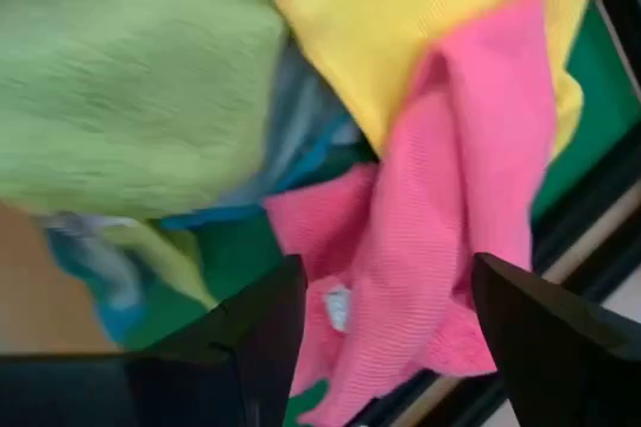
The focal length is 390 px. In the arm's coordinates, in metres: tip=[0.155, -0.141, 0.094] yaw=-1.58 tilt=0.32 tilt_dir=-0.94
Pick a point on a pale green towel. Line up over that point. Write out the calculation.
Pale green towel: pixel (83, 69)
Where the gripper would land: (327, 221)
Error right in the image ≈ -0.080 m
Error up in the image ≈ 0.057 m
Image right, in the arm's axes = (cos(yaw), sin(yaw)) = (cos(-1.58), sin(-1.58)) = (-0.009, -1.000)
Image up, in the arm's axes = (-sin(yaw), cos(yaw)) = (1.000, -0.009)
Move = error right · image right + error up · image up = -0.080 · (-0.009, -1.000) + 0.057 · (1.000, -0.009) = (0.058, 0.079) m
Target = tip + move = (0.155, -0.141) + (0.058, 0.079) = (0.213, -0.062) m
Distance to move = √(0.058² + 0.079²) = 0.098 m
Already lined up (within 0.02 m)? 0.098 ≥ 0.02, so no
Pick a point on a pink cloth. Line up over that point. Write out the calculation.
Pink cloth: pixel (387, 227)
Where the gripper would land: (327, 221)
Error right in the image ≈ 0.022 m
Error up in the image ≈ 0.001 m
Image right, in the arm's axes = (cos(yaw), sin(yaw)) = (cos(-1.58), sin(-1.58)) = (-0.009, -1.000)
Image up, in the arm's axes = (-sin(yaw), cos(yaw)) = (1.000, -0.009)
Move = error right · image right + error up · image up = 0.022 · (-0.009, -1.000) + 0.001 · (1.000, -0.009) = (0.001, -0.022) m
Target = tip + move = (0.155, -0.141) + (0.001, -0.022) = (0.156, -0.163) m
Distance to move = √(0.001² + (-0.022)²) = 0.022 m
Already lined up (within 0.02 m)? 0.022 ≥ 0.02, so no
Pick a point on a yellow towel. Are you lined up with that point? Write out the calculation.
Yellow towel: pixel (366, 37)
Where the gripper would land: (327, 221)
Error right in the image ≈ 0.016 m
Error up in the image ≈ 0.085 m
Image right, in the arm's axes = (cos(yaw), sin(yaw)) = (cos(-1.58), sin(-1.58)) = (-0.009, -1.000)
Image up, in the arm's axes = (-sin(yaw), cos(yaw)) = (1.000, -0.009)
Move = error right · image right + error up · image up = 0.016 · (-0.009, -1.000) + 0.085 · (1.000, -0.009) = (0.085, -0.017) m
Target = tip + move = (0.155, -0.141) + (0.085, -0.017) = (0.240, -0.158) m
Distance to move = √(0.085² + (-0.017)²) = 0.087 m
Lined up (within 0.02 m)? 0.087 ≥ 0.02, so no
